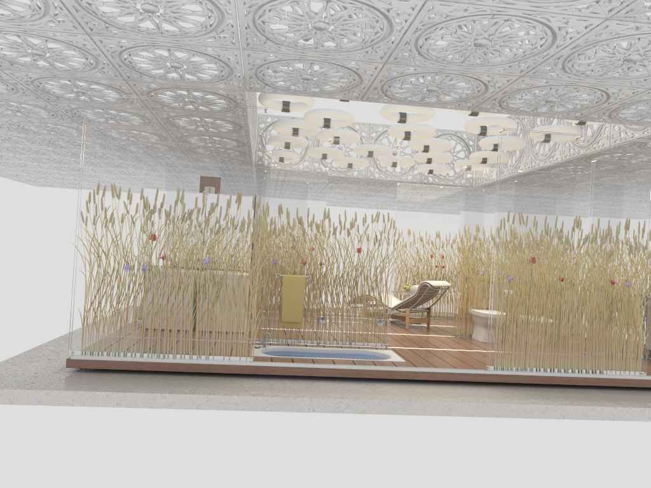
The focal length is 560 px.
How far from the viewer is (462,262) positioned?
8.57m

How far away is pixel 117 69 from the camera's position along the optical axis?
17.7ft

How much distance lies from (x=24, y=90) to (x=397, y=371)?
17.0ft

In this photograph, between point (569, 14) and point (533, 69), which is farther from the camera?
point (533, 69)

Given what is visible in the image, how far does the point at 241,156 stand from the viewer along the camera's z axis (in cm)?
573

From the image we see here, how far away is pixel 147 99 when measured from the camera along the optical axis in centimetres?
563

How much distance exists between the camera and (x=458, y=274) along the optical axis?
863 cm

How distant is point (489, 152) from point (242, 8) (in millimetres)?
6918

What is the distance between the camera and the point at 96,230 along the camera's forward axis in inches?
219

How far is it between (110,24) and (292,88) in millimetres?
1923

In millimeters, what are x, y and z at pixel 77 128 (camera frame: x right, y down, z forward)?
(-3701, -1720, 8405)

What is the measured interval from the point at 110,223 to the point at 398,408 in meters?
3.30

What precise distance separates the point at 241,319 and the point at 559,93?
3.79 m

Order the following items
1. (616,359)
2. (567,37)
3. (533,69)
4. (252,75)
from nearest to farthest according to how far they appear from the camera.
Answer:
1. (567,37)
2. (533,69)
3. (252,75)
4. (616,359)

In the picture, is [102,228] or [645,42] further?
[645,42]

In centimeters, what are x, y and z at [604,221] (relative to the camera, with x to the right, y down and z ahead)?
(305, -25, 616)

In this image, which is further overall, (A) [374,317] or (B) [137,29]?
(A) [374,317]

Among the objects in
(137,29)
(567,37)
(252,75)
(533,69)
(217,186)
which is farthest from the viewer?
(217,186)

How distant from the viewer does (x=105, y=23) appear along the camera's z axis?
4267mm

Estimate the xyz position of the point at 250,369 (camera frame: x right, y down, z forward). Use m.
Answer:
(-0.77, 1.28, 5.74)

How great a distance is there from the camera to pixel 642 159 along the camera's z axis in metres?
6.22

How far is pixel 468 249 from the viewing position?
8573mm

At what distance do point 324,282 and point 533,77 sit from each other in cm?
342
